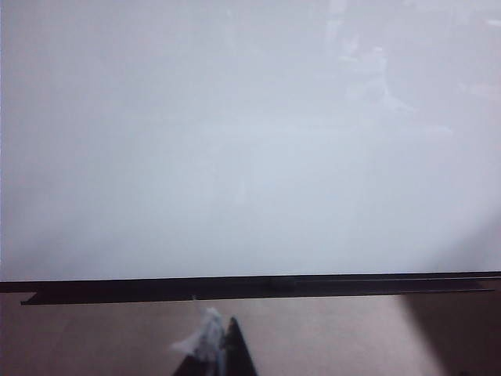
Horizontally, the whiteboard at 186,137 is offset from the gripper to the left.
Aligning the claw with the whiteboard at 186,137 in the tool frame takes 74 millimeters to the left and 65 millimeters down.
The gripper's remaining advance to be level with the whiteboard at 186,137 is 316 millimeters.
